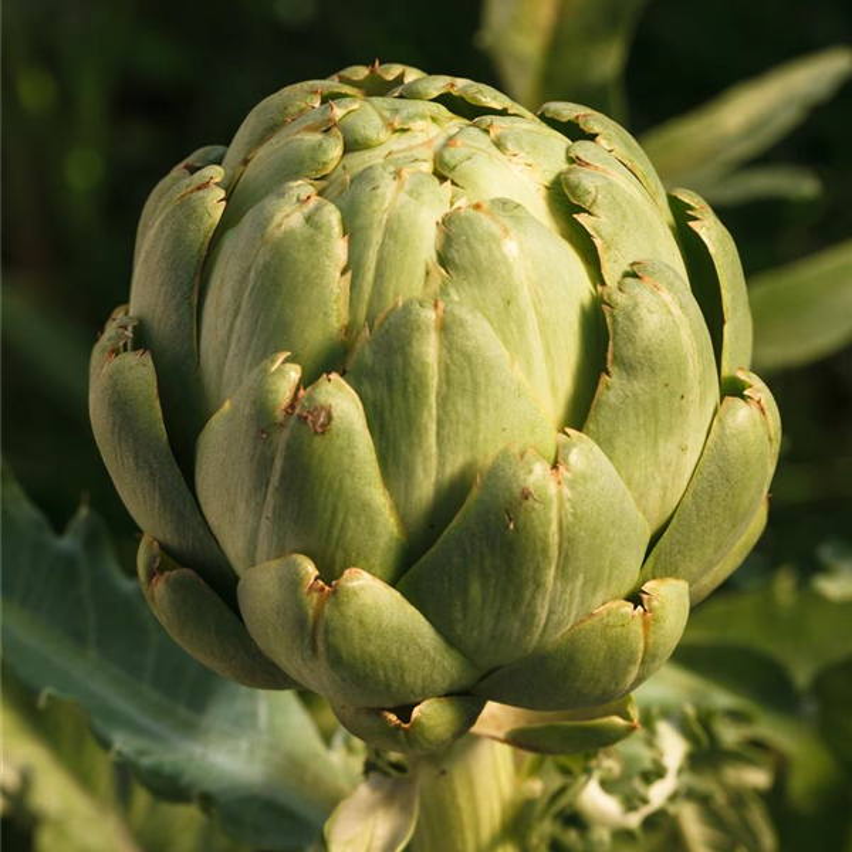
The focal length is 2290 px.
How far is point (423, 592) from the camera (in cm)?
33.9
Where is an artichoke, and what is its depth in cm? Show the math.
Location: (432, 406)
Opposite edges: (142, 236), (727, 571)
Apparent span = sqrt((727 - 142)**2 + (571 - 236)**2) = 674 px
Real span ~ 10.2 cm
Depth = focal length * real span / apparent span = 2290 * 10.2 / 674 = 34.7 cm
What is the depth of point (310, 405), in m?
0.335
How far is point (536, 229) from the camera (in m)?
0.348
